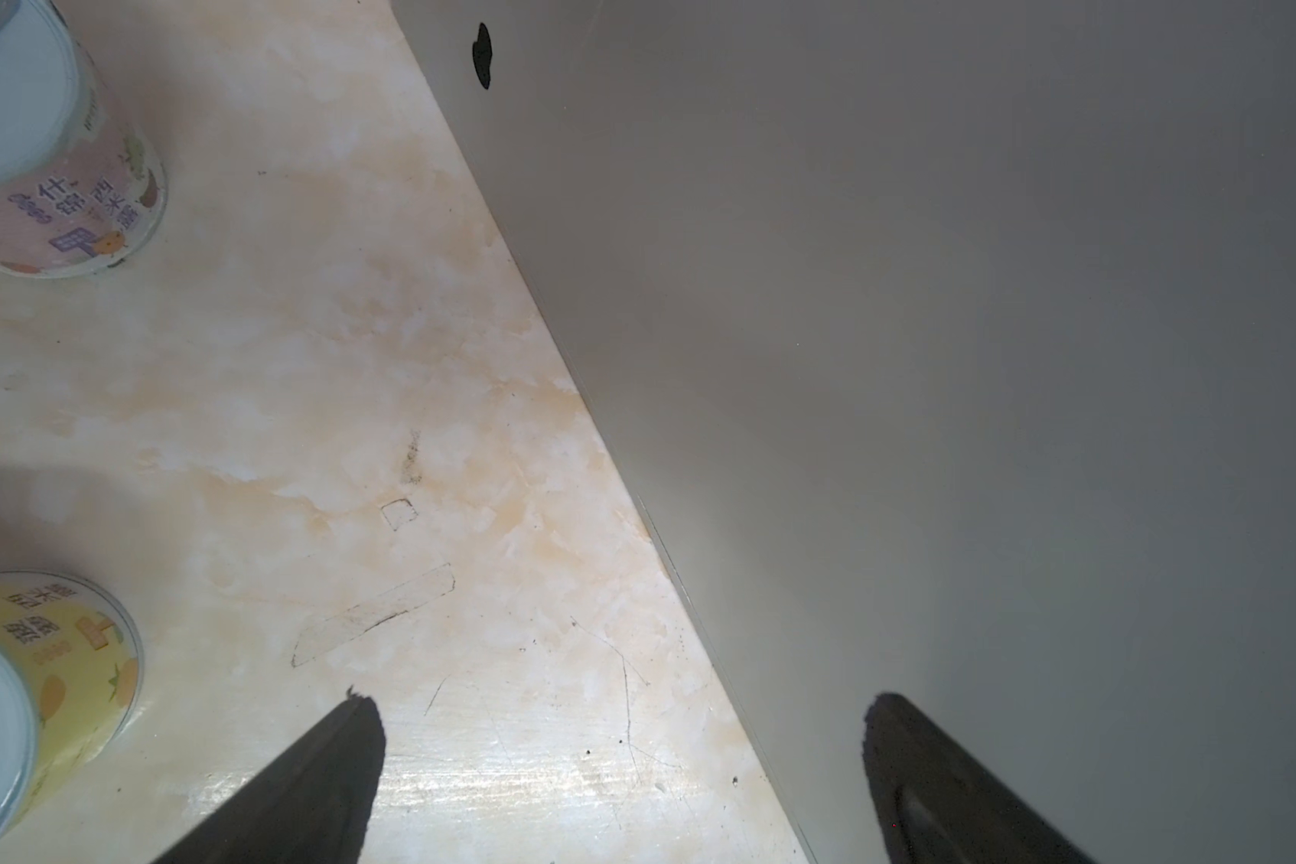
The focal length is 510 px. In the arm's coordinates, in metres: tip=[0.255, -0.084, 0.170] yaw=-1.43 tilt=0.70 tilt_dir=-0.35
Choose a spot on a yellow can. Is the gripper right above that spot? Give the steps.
Yellow can: at (10, 655)
Where the gripper would land: (486, 599)
Error right in the image ≈ -0.134 m
Error up in the image ≈ 0.002 m
Image right, in the arm's axes = (cos(yaw), sin(yaw)) = (cos(-1.43), sin(-1.43)) = (0.140, -0.990)
Image up, in the arm's axes = (-sin(yaw), cos(yaw)) = (0.990, 0.140)
Move = error right × image right + error up × image up = -0.134 × (0.140, -0.990) + 0.002 × (0.990, 0.140) = (-0.017, 0.133) m
Target = tip + move = (0.255, -0.084) + (-0.017, 0.133) = (0.238, 0.049) m
Length of the move = √((-0.017)² + 0.133²) = 0.134 m
Lined up (within 0.02 m)? 0.134 ≥ 0.02, so no
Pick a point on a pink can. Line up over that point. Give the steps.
Pink can: at (21, 170)
Where the gripper would land: (486, 599)
Error right in the image ≈ -0.145 m
Error up in the image ≈ 0.130 m
Image right, in the arm's axes = (cos(yaw), sin(yaw)) = (cos(-1.43), sin(-1.43)) = (0.140, -0.990)
Image up, in the arm's axes = (-sin(yaw), cos(yaw)) = (0.990, 0.140)
Move = error right × image right + error up × image up = -0.145 × (0.140, -0.990) + 0.130 × (0.990, 0.140) = (0.108, 0.162) m
Target = tip + move = (0.255, -0.084) + (0.108, 0.162) = (0.363, 0.078) m
Length of the move = √(0.108² + 0.162²) = 0.195 m
Already lined up (within 0.02 m)? 0.195 ≥ 0.02, so no
